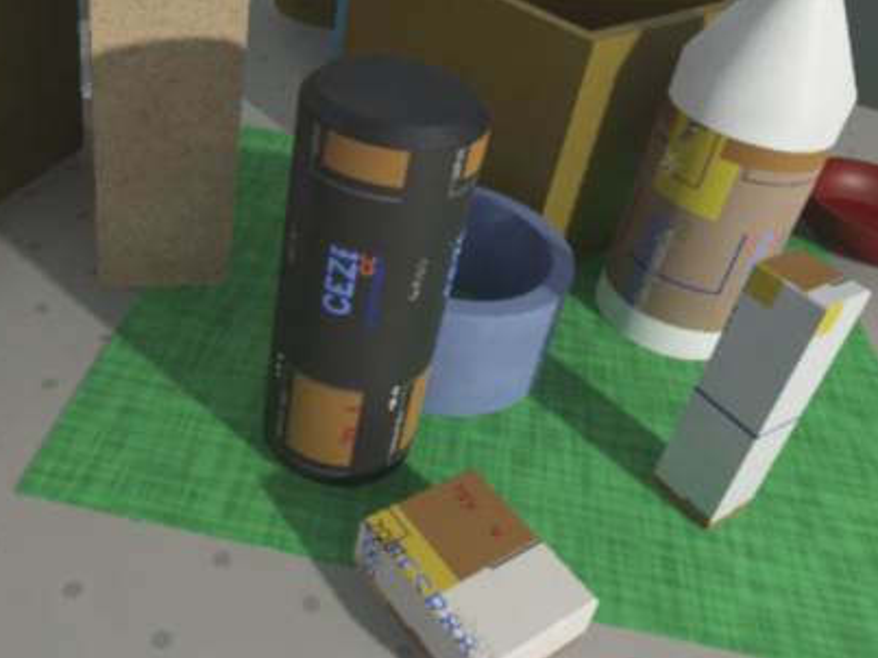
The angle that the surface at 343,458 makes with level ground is 90 degrees.
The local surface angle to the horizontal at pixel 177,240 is 90 degrees.
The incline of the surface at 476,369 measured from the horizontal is 90 degrees.
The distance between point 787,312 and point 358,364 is 0.127 meters.
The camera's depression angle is 38 degrees.
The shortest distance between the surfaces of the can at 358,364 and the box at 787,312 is 0.087 meters.
